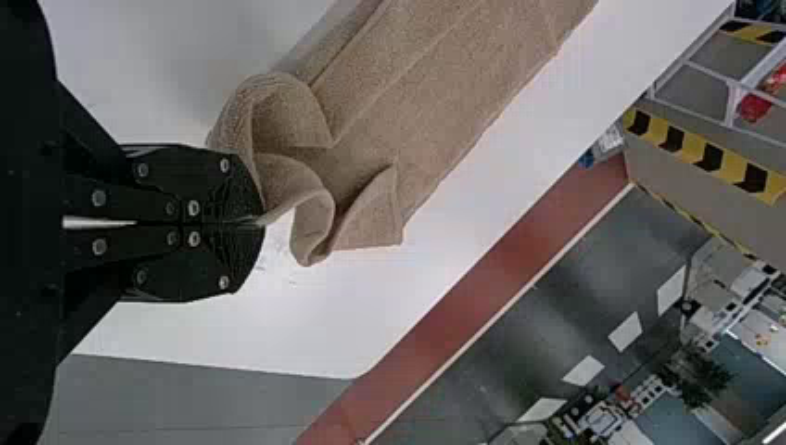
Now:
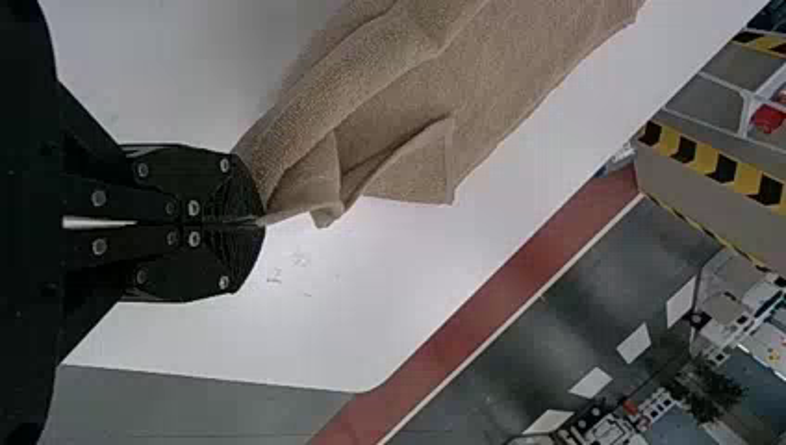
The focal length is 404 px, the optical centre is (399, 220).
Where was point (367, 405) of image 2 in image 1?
[365, 394]
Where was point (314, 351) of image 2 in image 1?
[304, 335]
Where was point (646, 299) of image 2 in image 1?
[637, 288]
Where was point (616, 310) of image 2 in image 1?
[608, 299]
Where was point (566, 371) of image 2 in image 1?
[559, 360]
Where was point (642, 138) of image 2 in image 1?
[631, 127]
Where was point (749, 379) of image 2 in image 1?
[738, 364]
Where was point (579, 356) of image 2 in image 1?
[571, 345]
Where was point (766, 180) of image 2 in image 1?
[751, 169]
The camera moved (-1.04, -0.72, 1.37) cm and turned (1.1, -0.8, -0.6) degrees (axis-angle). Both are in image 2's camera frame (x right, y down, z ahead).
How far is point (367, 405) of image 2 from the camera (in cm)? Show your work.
In image 1: (365, 394)
Lens distortion: small
Without the rotation = (365, 394) rotated by (-1.1, 0.8, 0.6) degrees = (369, 403)
Parallax in x = 369 - 367 = 2 px, too small to triangulate
Depth ~ 264.5 cm
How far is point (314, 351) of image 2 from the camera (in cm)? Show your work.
In image 1: (304, 335)
Lens distortion: small
Without the rotation = (304, 335) rotated by (-1.1, 0.8, 0.6) degrees = (308, 342)
Parallax in y = 342 - 351 = -9 px, too small to triangulate
Depth ~ 49.3 cm
